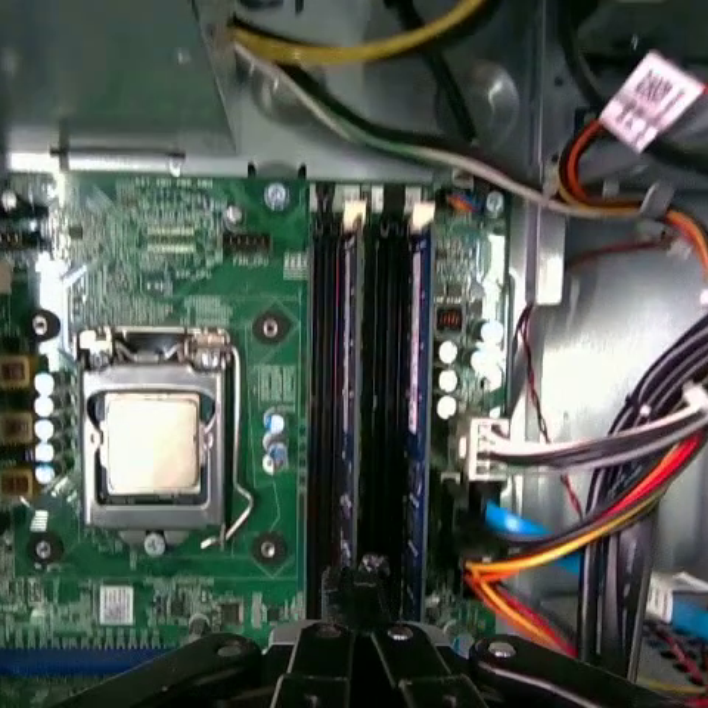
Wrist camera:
Query: If the near-identical stick seen at 421,384 tows the processor socket seen at 149,444 behind it, which way is the pair heading in the image, right or left?
Result: Right.
Query: The green board seen at 188,251 would fall on which page of a book spread, left or right, if the image is printed mirrored?
Result: Right.
Query: When swapping the near-identical stick seen at 421,384 and the processor socket seen at 149,444, which object travels toward the right of the frame: the processor socket seen at 149,444 or the near-identical stick seen at 421,384?
Result: The processor socket.
Query: If this photo were printed and then turned round through a half circle, which side would the green board seen at 188,251 be on, right or left?
Result: Right.
